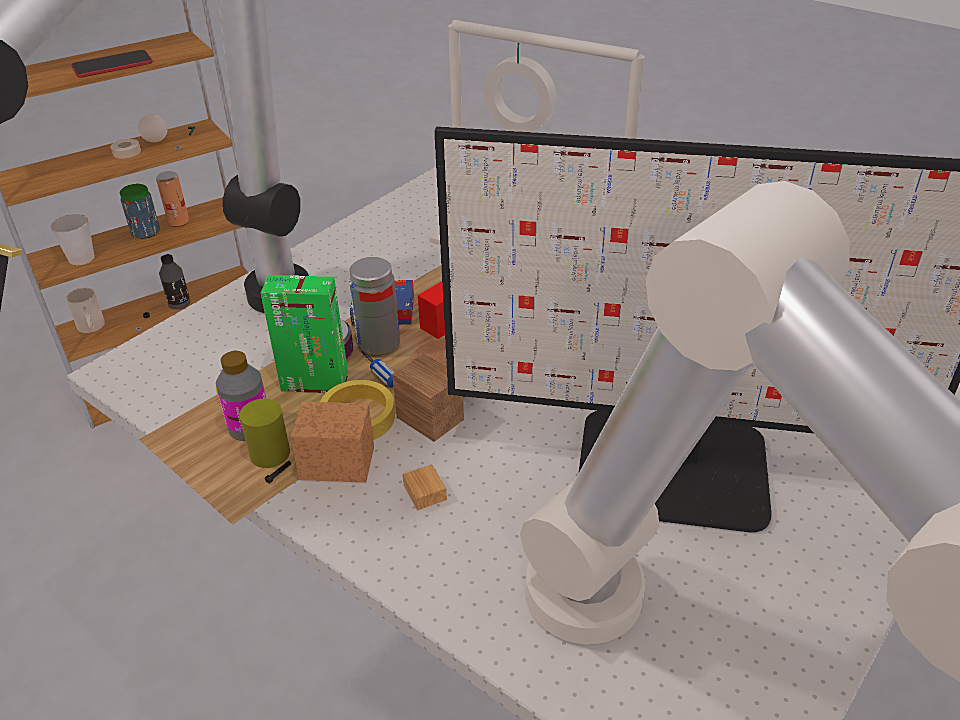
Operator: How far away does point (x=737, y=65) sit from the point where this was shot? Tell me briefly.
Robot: It's about 4220 millimetres away.
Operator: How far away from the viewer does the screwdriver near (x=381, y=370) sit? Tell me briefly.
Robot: Roughly 1201 millimetres.
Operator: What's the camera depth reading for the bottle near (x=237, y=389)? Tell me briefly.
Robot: Depth: 1077 millimetres.
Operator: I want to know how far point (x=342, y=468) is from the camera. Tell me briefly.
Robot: I'd estimate 1055 millimetres.
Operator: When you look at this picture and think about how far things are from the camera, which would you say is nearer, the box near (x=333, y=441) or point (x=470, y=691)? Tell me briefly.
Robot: Going with the box near (x=333, y=441).
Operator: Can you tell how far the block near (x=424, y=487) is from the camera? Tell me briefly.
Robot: 1034 millimetres or so.
